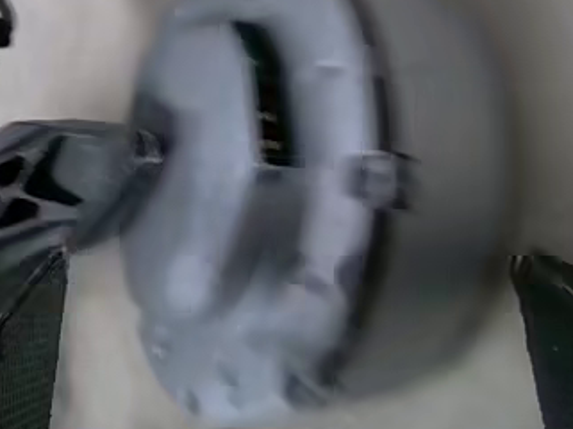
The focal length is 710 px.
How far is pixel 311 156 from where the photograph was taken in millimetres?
100

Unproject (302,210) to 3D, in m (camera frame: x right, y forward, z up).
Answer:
(0.002, 0.103, 0.001)

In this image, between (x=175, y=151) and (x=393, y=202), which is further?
(x=175, y=151)

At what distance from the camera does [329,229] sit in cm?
9.7

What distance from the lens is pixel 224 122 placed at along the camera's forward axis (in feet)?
0.370

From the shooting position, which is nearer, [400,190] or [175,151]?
[400,190]

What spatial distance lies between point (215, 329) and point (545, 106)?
0.061 m

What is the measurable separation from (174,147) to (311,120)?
1.50 inches

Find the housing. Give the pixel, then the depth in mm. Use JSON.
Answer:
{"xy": [434, 172], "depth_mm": 100}

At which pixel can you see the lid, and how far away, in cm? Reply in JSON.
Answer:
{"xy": [202, 208], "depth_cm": 11.7}

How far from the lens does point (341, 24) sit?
0.098 meters

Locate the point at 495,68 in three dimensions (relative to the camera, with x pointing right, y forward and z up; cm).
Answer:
(3.3, 11.5, 2.3)

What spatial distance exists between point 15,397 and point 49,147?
0.073 meters

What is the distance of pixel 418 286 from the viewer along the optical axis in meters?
0.103

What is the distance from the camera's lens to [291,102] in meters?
0.105

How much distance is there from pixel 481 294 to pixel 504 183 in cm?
1.8

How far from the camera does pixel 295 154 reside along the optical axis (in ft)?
0.339

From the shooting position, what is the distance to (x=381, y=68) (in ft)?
0.317
